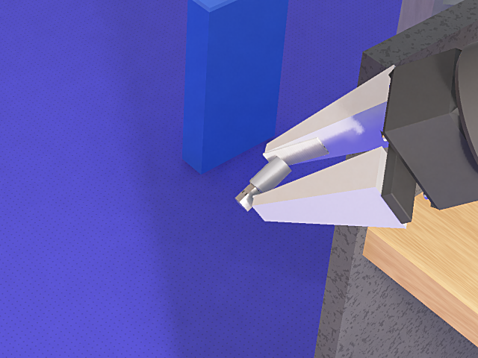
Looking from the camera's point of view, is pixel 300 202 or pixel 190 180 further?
pixel 190 180

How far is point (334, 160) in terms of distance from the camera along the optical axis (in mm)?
2097

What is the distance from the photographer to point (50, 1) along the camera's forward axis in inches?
94.68

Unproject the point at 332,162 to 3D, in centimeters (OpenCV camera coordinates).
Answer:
(16.4, -2.9, 209.3)

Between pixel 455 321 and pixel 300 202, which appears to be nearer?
pixel 300 202

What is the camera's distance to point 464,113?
539 mm

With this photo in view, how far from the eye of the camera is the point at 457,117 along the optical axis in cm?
54.6

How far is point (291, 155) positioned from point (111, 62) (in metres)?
1.67

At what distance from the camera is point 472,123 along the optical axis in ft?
1.76

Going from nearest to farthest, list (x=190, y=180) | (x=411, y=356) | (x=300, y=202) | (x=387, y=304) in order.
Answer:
(x=300, y=202)
(x=387, y=304)
(x=411, y=356)
(x=190, y=180)

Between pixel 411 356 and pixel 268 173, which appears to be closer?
pixel 268 173

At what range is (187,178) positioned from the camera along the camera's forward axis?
6.693ft

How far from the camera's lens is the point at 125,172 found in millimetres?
2042

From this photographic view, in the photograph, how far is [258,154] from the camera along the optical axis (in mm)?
2098

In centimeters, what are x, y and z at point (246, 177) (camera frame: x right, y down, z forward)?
(1.3, -0.2, 205.0)

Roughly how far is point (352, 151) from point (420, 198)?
20.8cm

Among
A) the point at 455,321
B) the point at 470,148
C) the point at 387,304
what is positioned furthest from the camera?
the point at 387,304

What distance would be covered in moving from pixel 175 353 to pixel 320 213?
1192mm

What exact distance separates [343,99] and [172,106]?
1569 mm

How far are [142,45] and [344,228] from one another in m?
1.56

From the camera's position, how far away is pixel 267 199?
0.61 meters

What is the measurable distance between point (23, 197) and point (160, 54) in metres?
0.46

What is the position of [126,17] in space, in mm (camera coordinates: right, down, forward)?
(-224, -322, 2380)
